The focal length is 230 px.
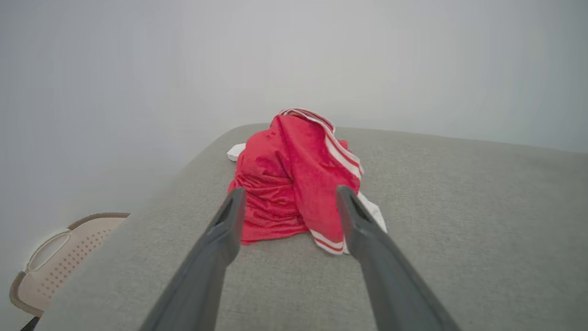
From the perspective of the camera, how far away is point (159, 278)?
8.69 inches

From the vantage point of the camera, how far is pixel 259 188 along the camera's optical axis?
0.250m

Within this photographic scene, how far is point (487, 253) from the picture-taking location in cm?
21.3

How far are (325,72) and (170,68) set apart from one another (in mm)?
448

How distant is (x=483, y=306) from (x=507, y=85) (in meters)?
0.539

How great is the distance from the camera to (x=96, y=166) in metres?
0.638

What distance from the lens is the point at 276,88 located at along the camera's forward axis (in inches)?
24.38

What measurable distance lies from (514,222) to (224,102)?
67.0cm

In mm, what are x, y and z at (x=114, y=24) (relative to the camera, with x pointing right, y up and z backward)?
(-463, 349, -570)

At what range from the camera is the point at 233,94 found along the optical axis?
0.657m

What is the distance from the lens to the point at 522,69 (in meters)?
0.470

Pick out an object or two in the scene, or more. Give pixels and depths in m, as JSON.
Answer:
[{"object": "beige perforated basket", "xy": [59, 262], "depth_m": 0.583}, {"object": "garment", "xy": [294, 179], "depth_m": 0.243}]

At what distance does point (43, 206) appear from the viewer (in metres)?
0.539

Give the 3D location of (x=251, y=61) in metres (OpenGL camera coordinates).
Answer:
(-0.106, 0.256, -0.596)

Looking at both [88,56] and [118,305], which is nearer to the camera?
[118,305]

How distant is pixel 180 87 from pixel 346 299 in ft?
2.306

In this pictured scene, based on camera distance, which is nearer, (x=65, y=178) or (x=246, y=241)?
(x=246, y=241)

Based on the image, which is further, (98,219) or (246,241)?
(98,219)
